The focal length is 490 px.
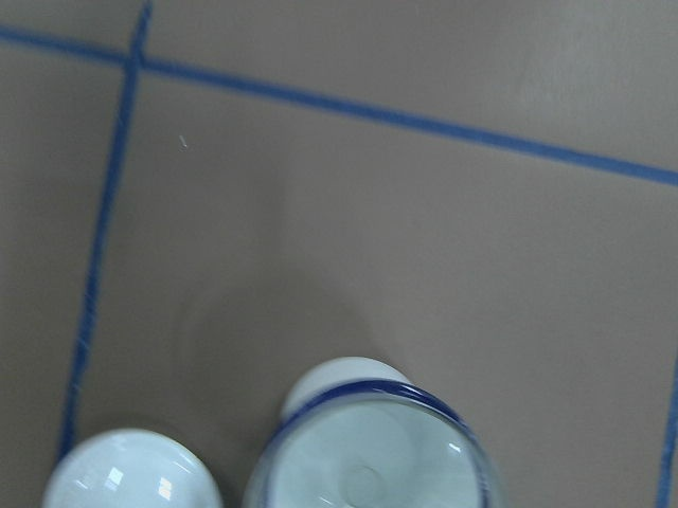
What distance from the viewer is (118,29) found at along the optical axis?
1.044 feet

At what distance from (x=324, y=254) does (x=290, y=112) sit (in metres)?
0.096

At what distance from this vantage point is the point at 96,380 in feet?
1.031

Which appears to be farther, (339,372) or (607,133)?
(607,133)

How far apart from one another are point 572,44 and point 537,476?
0.954 ft

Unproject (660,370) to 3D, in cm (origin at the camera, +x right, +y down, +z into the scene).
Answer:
(21.7, 7.8, 33.0)

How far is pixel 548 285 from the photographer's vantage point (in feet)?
1.075

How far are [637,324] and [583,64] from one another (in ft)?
0.589

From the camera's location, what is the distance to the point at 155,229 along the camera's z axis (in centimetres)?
31.8

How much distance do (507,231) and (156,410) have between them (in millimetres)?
257

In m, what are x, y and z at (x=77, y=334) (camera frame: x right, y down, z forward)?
(-0.167, 0.051, 0.314)

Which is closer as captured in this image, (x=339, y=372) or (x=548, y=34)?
(x=339, y=372)

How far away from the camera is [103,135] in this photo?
317mm

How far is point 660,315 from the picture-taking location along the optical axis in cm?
33.1

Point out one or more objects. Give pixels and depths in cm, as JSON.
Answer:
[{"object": "funnel", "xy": [367, 466], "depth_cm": 23.3}]

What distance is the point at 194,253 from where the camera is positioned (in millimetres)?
319

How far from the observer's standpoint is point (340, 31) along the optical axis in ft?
1.065
